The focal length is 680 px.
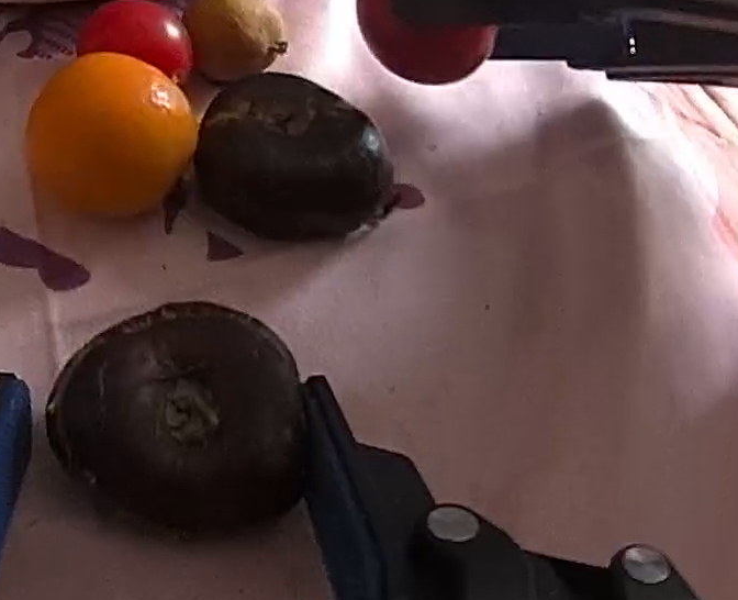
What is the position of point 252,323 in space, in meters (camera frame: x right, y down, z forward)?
(-0.021, 0.004, 0.118)

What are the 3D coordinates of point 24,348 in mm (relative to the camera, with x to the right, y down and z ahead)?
(-67, 11, 121)

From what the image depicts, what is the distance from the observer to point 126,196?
134 mm

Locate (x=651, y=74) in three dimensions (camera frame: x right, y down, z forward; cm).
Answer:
(9.7, -6.8, 19.9)

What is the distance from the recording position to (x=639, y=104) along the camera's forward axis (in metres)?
0.22

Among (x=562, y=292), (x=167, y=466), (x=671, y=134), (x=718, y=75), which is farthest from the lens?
(x=671, y=134)

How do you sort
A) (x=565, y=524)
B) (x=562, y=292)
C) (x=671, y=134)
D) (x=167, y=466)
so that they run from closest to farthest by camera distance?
(x=167, y=466) → (x=565, y=524) → (x=562, y=292) → (x=671, y=134)

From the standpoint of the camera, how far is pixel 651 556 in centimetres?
8.1

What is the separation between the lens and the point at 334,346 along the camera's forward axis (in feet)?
0.47

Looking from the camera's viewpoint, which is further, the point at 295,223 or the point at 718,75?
the point at 718,75

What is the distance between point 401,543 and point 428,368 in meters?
0.07

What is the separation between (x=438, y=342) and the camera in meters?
0.15

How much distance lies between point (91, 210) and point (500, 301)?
97 mm

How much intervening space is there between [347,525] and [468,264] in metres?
0.09

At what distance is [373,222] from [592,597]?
0.10m

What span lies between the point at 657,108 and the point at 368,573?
206 millimetres

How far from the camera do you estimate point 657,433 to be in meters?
0.15

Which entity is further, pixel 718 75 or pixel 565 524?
pixel 718 75

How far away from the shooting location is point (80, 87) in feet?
0.41

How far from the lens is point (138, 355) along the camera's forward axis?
4.21 inches

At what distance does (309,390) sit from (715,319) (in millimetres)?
123

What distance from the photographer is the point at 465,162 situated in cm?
18.5

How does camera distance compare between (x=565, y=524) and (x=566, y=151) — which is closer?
(x=565, y=524)
